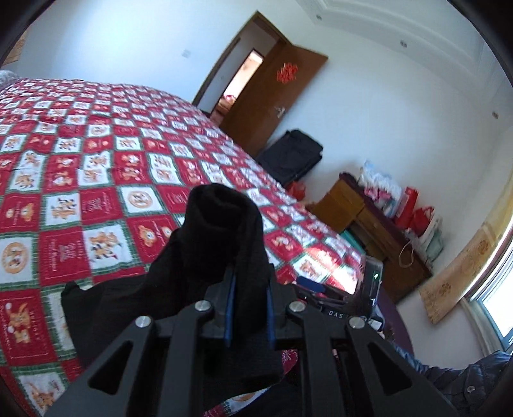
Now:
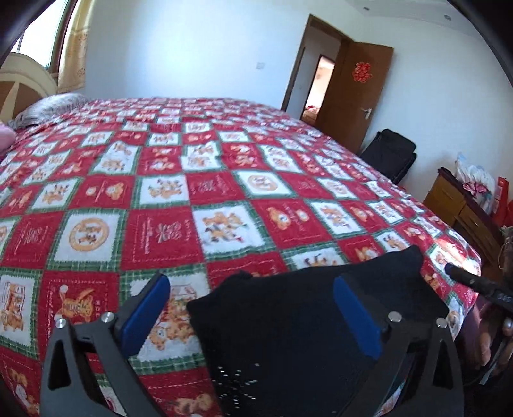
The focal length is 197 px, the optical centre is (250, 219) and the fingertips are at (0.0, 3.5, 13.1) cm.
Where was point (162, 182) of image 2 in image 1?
[61, 201]
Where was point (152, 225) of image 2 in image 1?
[56, 246]
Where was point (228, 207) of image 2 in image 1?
[109, 227]
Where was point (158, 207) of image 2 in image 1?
[58, 228]
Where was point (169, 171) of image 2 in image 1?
[67, 187]
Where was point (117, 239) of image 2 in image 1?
[34, 260]
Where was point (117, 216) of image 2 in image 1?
[30, 239]
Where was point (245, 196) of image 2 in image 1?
[123, 215]
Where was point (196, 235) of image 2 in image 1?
[85, 254]
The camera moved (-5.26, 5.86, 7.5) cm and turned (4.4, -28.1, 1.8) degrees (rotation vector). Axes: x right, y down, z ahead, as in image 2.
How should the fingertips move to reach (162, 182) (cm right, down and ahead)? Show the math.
Match in image 1: (61, 201)
Lens distortion: noticeable, but triangulation still works here
Corrected for the turn = (61, 201) rotated by (-4.4, 28.1, -1.8) degrees = (195, 222)
Parallax in y = 222 - 182 = 40 px
Pixels from centre = 222 - 219 = 3 px
Depth = (focal length * move down - pixels from centre * move ahead) / parallax = (197 * 5.86 - 3 * 7.5) / 40 = (1154.42 - 22.5) / 40 = 1131.92 / 40 = 28.3 cm
Right of the camera: about -13.8 cm
Down from the camera: about -5.7 cm
Offset = (right, down, depth) - fingertips = (-13.8, -5.7, 28.3) - (0.0, 3.5, 13.1) = (-13.8, -9.2, 15.2) cm
Between the fingers? no
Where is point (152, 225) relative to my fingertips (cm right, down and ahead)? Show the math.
Match in image 1: (56, 246)
Lens distortion: too large to triangulate
Depth: about 21.2 cm
Right of the camera: about -11.5 cm
Down from the camera: about 0.8 cm
Offset = (right, down, depth) - fingertips = (-11.5, 0.8, 21.2) - (0.0, 3.5, 13.1) = (-11.5, -2.7, 8.1) cm
Between the fingers? no
